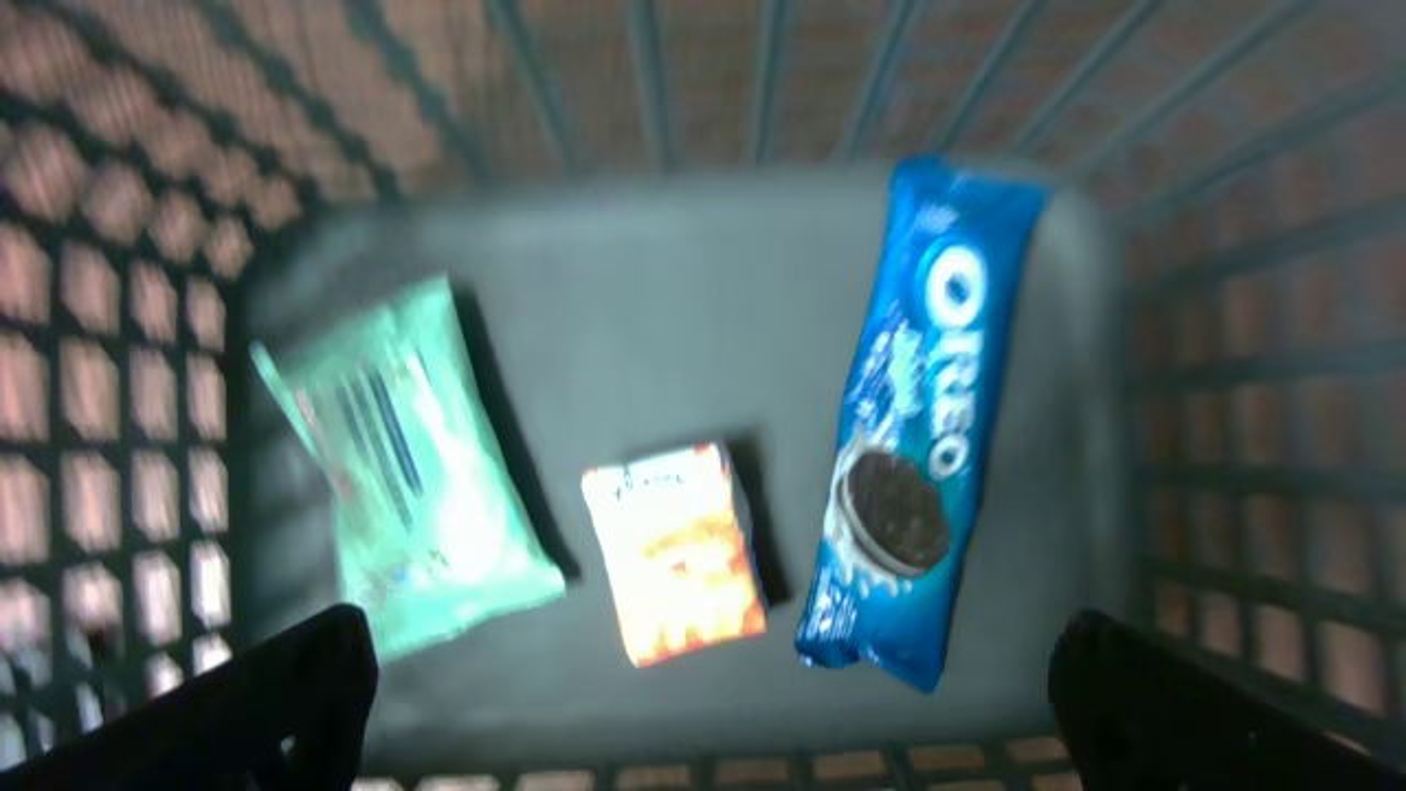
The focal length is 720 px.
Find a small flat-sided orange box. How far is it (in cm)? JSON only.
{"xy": [675, 548], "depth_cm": 26.2}
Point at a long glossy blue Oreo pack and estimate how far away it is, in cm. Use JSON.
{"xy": [919, 418], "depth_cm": 27.5}
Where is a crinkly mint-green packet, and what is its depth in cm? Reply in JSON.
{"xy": [407, 475], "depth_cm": 26.9}
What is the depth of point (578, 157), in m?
0.27
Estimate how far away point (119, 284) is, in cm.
23.1
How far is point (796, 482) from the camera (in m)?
0.29
